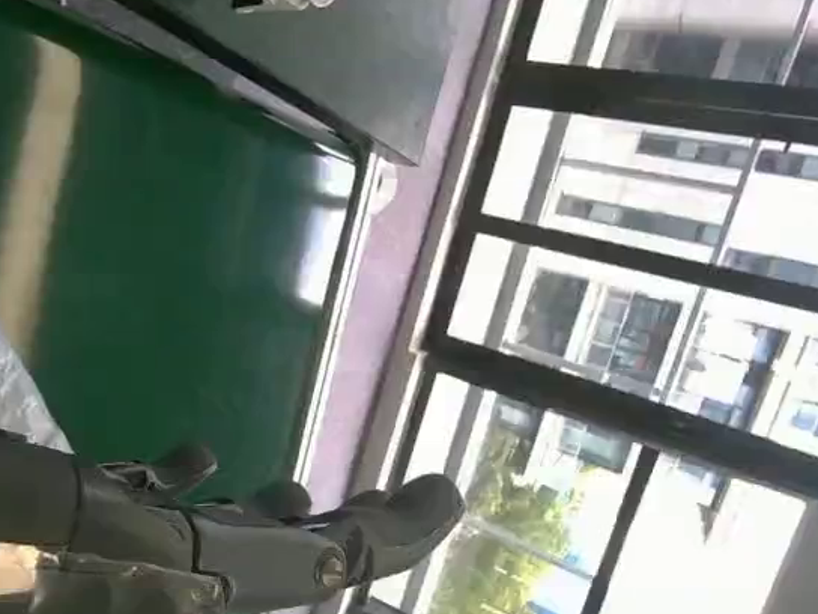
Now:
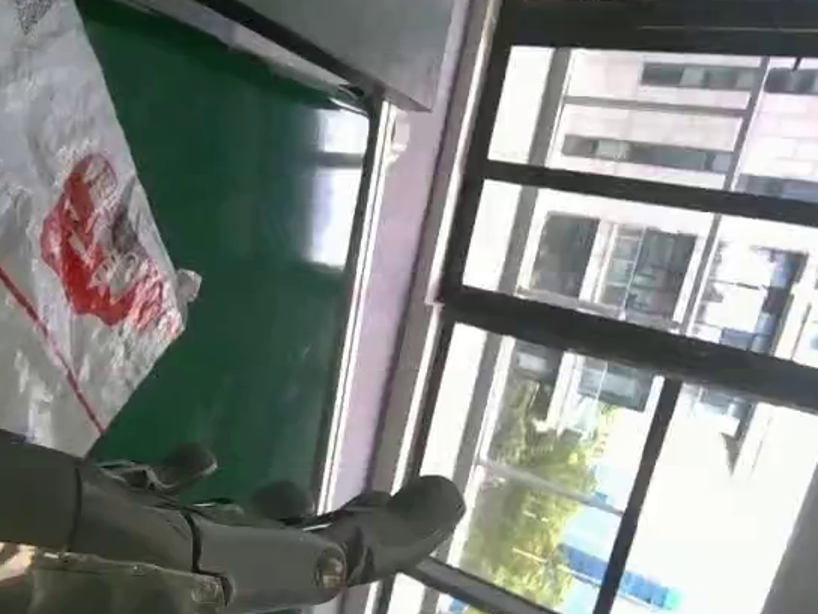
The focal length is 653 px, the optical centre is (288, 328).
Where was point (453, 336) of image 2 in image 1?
[434, 385]
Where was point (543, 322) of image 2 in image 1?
[526, 379]
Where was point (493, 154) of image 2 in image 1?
[488, 208]
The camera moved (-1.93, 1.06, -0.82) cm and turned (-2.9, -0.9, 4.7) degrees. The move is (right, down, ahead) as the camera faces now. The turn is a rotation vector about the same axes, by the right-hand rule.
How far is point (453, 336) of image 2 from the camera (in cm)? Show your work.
Same point in image 1: (434, 385)
Lens distortion: small
With the camera's turn undone = (434, 385) rotated by (2.9, 0.9, -4.7) degrees = (447, 339)
Shift in x = 447 − 453 = -6 px, too small to triangulate
Estimated depth ≈ 266.9 cm
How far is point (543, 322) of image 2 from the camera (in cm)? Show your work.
Same point in image 1: (526, 379)
Lens distortion: small
With the camera's turn undone = (526, 379) rotated by (2.9, 0.9, -4.7) degrees = (539, 326)
Shift in x = 539 − 543 = -4 px, too small to triangulate
Estimated depth ≈ 247.8 cm
